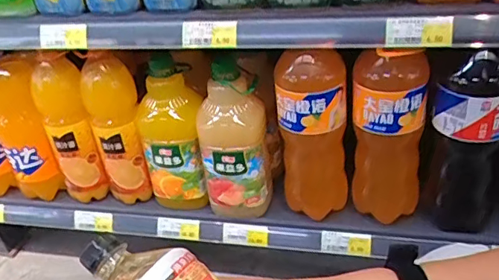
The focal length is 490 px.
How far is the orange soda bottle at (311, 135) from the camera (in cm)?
83.0
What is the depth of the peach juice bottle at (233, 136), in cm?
86.0
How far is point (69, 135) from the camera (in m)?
0.895
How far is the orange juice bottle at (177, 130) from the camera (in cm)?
90.7
